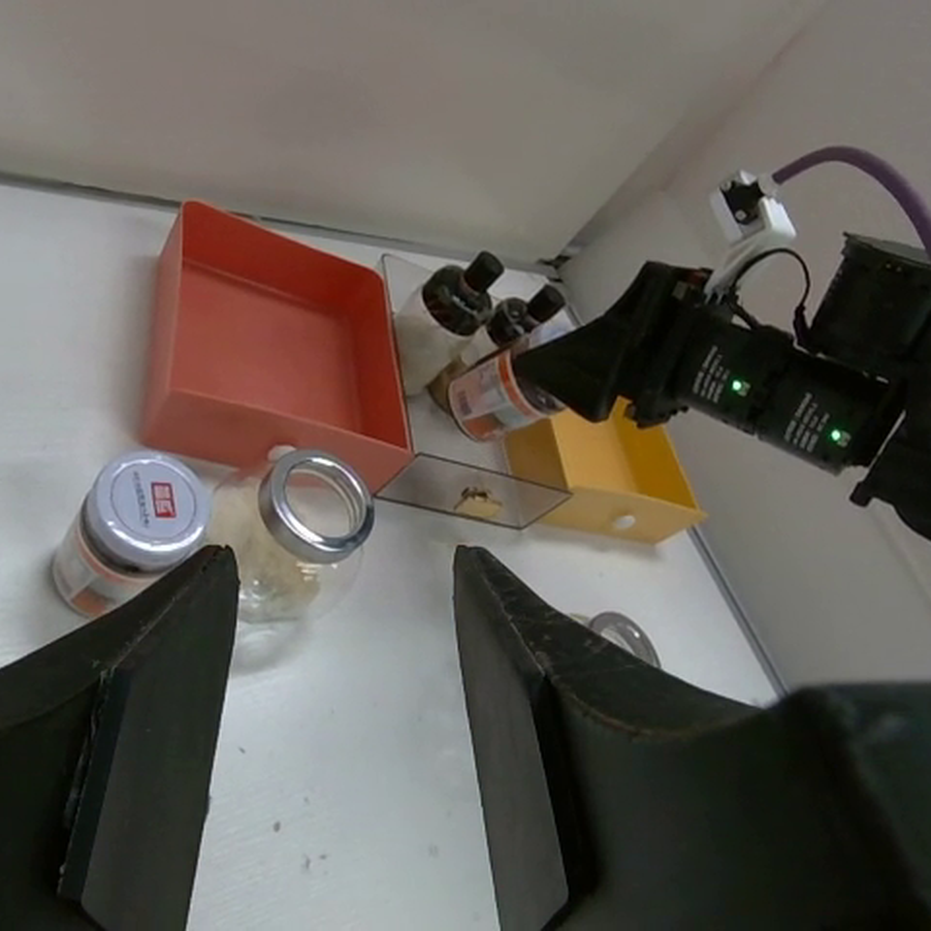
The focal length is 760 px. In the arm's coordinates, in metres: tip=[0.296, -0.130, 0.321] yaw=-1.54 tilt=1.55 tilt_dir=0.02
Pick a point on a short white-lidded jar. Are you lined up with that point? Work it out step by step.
Short white-lidded jar: at (142, 518)
Going straight down, the gripper lands at: (33, 852)
Error right in the picture: about -0.001 m
Error up in the picture: about 0.137 m
Picture right, in the arm's axes = (cos(yaw), sin(yaw)) = (cos(-1.54), sin(-1.54)) = (0.031, -1.000)
Picture up, in the arm's axes = (-sin(yaw), cos(yaw)) = (1.000, 0.031)
Move = error right * picture right + error up * picture up = -0.001 * (0.031, -1.000) + 0.137 * (1.000, 0.031) = (0.137, 0.005) m
Target = tip + move = (0.296, -0.130) + (0.137, 0.005) = (0.433, -0.125) m
Length of the move = sqrt(0.137^2 + 0.005^2) = 0.137 m
Lined up (within 0.02 m)? 0.137 >= 0.02, so no
